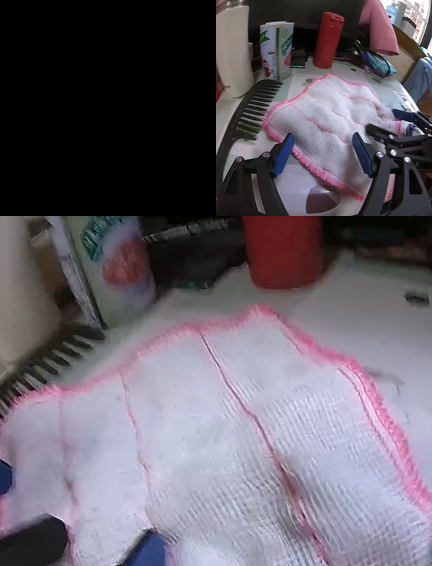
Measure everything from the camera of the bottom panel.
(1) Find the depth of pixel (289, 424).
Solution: approx. 0.128 m
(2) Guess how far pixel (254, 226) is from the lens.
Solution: approx. 0.230 m
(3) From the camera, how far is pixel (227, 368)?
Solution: approx. 0.186 m
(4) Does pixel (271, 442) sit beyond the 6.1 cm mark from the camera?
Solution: yes
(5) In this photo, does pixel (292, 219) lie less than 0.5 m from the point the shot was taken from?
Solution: yes
